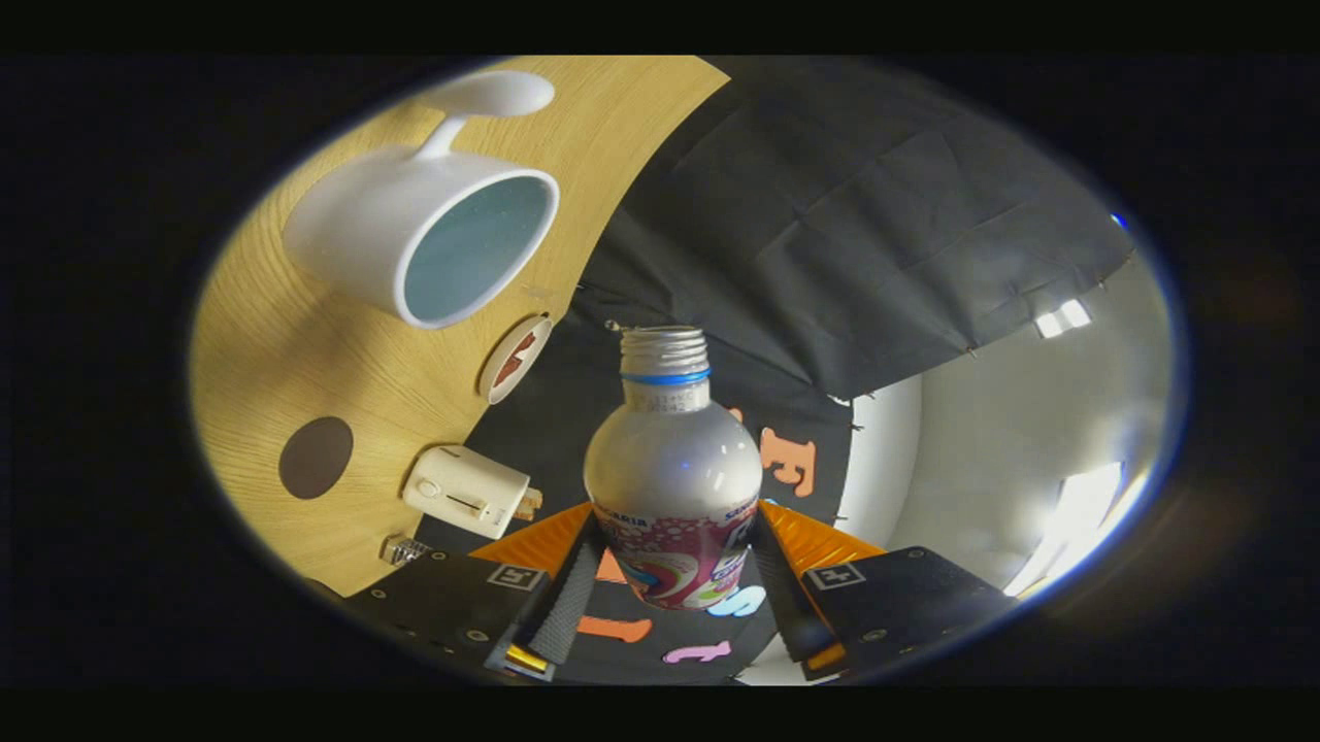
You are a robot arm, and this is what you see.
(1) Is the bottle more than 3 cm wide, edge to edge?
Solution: Yes
